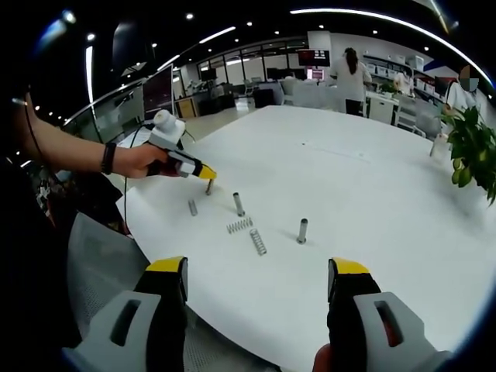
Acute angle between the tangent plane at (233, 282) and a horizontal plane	0 deg
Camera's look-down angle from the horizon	39 deg
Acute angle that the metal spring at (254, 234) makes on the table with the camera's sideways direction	71 deg
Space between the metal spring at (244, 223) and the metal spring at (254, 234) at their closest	20 millimeters
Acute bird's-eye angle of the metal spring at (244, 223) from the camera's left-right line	20 deg
